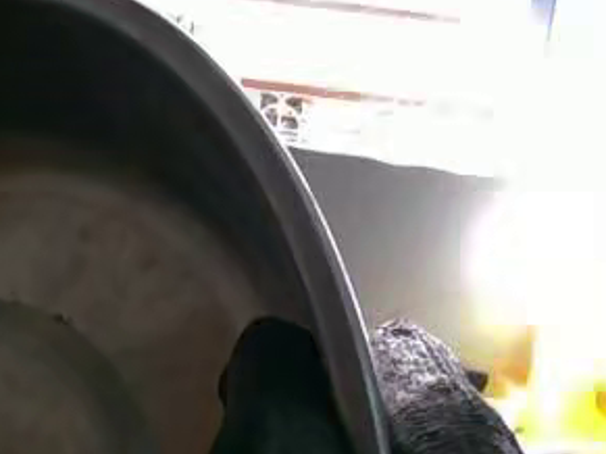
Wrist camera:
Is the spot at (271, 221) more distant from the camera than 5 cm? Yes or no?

Yes

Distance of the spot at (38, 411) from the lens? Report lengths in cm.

Estimated at 13.5 cm.

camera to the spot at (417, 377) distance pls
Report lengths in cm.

Somewhere near 8.2 cm.

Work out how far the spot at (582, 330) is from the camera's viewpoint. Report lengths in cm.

65.4 cm, roughly.

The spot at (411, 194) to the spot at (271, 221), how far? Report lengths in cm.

About 58.4 cm, straight-line.

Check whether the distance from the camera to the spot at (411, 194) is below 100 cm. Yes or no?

Yes

